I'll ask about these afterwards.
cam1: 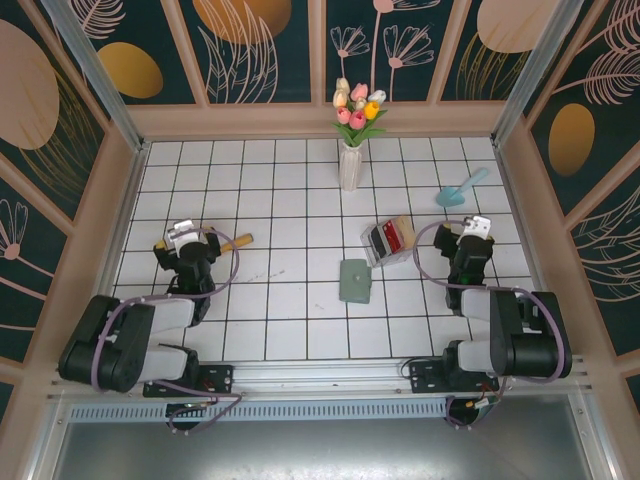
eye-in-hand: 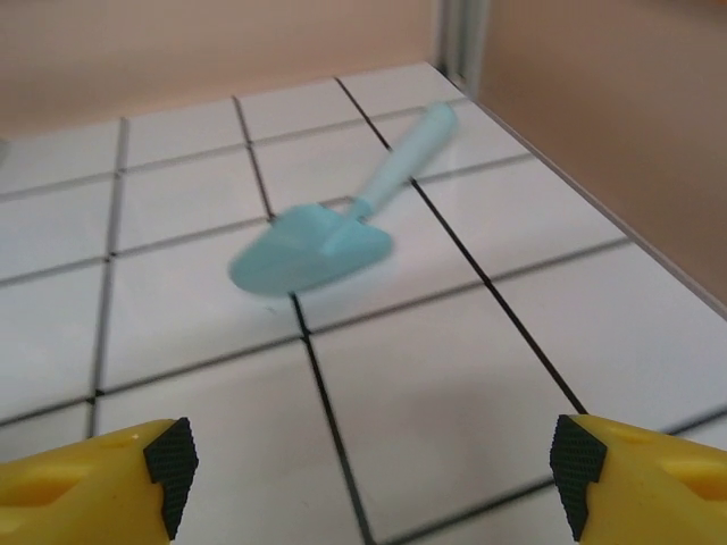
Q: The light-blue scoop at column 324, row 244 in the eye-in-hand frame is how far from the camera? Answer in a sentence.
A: The depth of the light-blue scoop at column 324, row 244 in the eye-in-hand frame is 25.5 centimetres.
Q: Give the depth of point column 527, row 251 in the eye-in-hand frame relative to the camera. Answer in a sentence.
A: Relative to the camera, point column 527, row 251 in the eye-in-hand frame sits at a depth of 25.6 centimetres.
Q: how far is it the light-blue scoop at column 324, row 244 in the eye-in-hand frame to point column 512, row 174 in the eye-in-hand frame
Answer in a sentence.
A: The estimated distance from point column 512, row 174 in the eye-in-hand frame to the light-blue scoop at column 324, row 244 in the eye-in-hand frame is 14.8 centimetres.
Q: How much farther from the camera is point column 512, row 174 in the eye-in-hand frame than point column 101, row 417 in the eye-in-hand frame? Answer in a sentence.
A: The additional distance from the camera to point column 512, row 174 in the eye-in-hand frame, beyond point column 101, row 417 in the eye-in-hand frame, is 11.4 centimetres.
